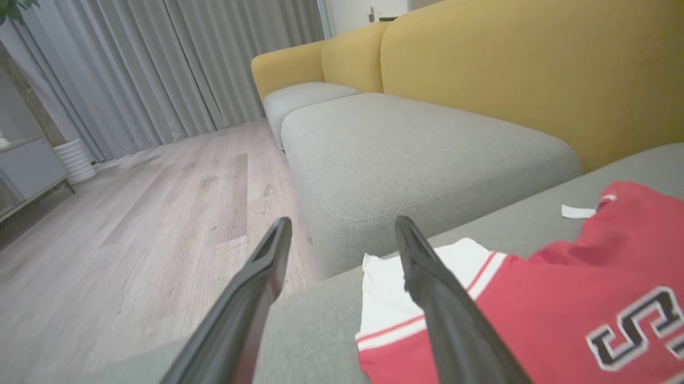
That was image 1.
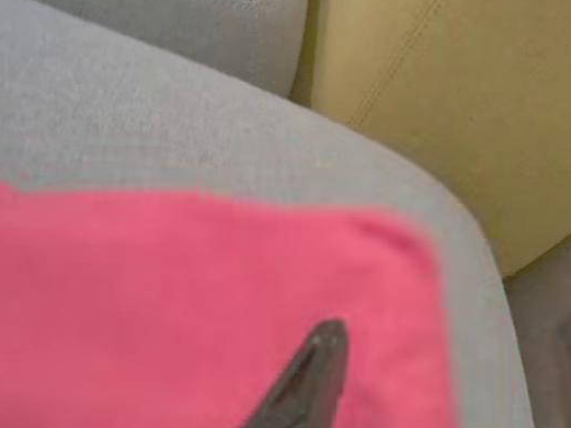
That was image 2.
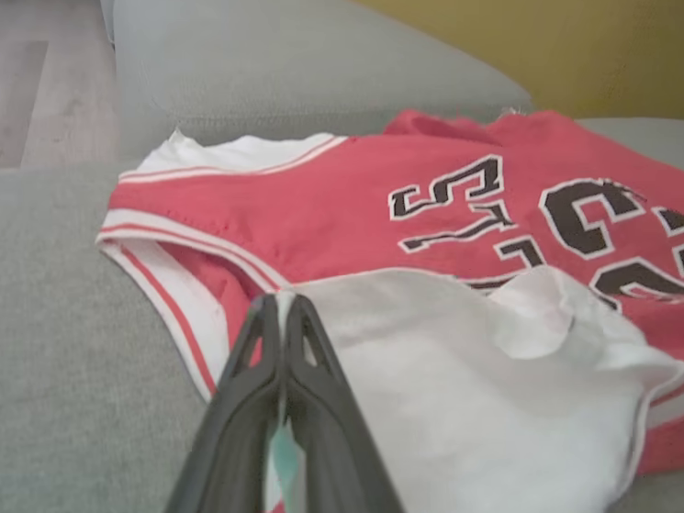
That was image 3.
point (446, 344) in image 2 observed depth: 0.29 m
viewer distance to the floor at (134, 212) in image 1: 1.47 m
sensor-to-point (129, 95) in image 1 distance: 2.71 m
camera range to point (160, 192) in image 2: 0.28 m
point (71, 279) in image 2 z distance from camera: 0.23 m
